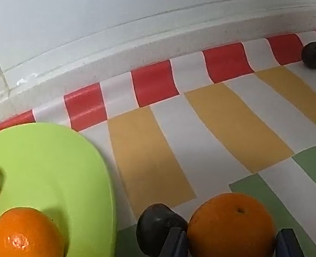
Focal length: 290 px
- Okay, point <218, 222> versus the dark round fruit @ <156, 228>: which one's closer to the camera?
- Point <218, 222>.
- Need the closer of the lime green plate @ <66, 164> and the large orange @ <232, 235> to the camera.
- The large orange, by the look of it.
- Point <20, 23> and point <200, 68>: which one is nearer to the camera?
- Point <20, 23>, by the look of it.
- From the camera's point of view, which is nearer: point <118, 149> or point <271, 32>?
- Point <118, 149> is the nearer one.
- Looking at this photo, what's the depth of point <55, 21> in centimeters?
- I'd say 22.7 cm.
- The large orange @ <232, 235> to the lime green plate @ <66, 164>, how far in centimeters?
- Roughly 12.3 cm in a straight line.
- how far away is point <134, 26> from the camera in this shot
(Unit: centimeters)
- Its depth is about 25.3 cm.
